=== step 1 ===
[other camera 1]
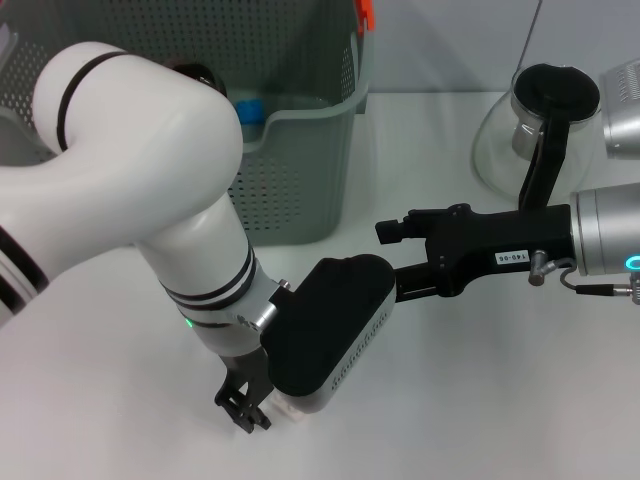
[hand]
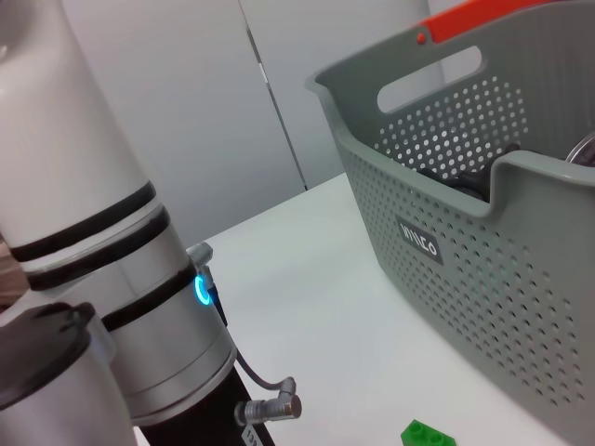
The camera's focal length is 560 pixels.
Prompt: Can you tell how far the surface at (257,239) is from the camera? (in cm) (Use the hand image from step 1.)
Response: About 69.0 centimeters.

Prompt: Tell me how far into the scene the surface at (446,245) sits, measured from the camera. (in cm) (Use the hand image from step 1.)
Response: About 33.6 centimeters.

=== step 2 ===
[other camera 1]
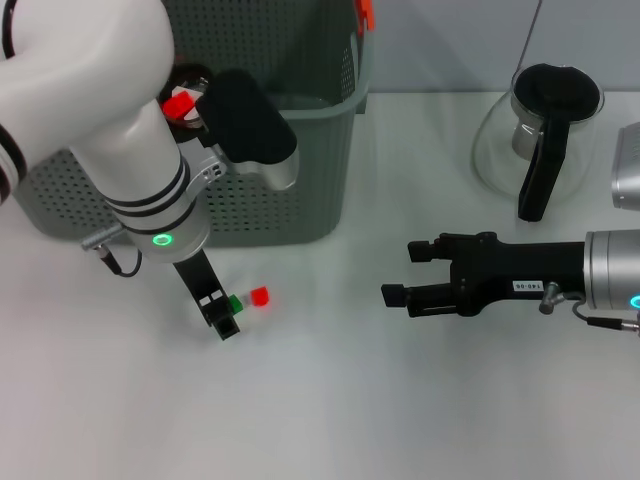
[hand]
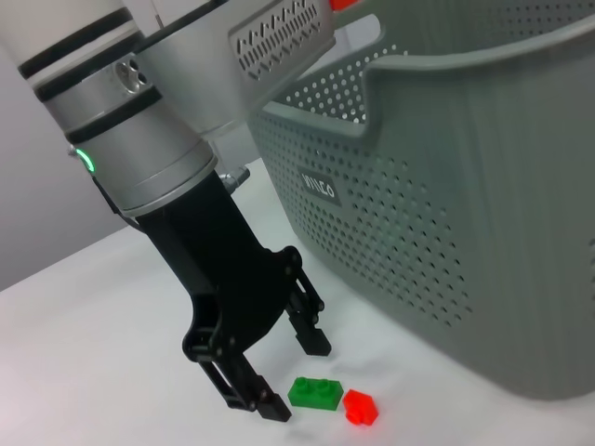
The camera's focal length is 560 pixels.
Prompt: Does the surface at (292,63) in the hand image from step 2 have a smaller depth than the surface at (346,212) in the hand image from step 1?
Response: Yes.

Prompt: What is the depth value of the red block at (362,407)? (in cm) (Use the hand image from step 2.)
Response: About 32.6 centimeters.

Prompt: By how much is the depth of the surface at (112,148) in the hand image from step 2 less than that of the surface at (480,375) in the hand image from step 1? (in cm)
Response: 15.5 centimeters.

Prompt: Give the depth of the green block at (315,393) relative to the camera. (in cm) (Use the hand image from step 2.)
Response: About 35.1 centimeters.

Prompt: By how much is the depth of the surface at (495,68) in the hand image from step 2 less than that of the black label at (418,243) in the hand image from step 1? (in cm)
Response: 18.0 centimeters.

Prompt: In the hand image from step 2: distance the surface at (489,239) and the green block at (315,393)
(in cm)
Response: About 16.1 centimeters.

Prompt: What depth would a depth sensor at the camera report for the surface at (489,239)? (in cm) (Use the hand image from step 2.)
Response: About 24.8 centimeters.

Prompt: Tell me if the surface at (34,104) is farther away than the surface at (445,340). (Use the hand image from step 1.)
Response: No.

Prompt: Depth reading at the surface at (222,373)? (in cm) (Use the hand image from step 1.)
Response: About 27.5 centimeters.

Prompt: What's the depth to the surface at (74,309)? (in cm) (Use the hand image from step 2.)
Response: About 57.6 centimeters.

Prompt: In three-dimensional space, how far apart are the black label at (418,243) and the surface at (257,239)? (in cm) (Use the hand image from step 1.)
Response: About 34.0 centimeters.

